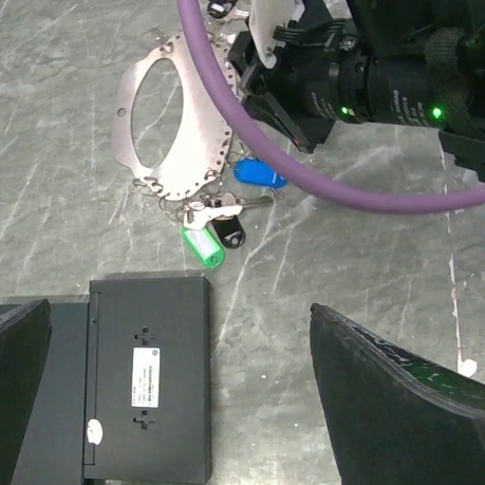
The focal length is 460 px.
Question: Suppose the gripper slides to the right. Is it moving toward the black-tagged key at pixel column 227, row 227?
Answer: yes

Question: Would you say the claw sits to the left of the blue-tagged key at pixel column 253, row 173?
Answer: yes

Question: To move the green-tagged key at pixel column 203, row 243 onto the spot where the black-tagged key at pixel column 227, row 227 is, which way and how far in camera left/right, up/down and forward/back? Report lengths in cm. Count right and down and forward as positive.
Answer: 2, -1, 0

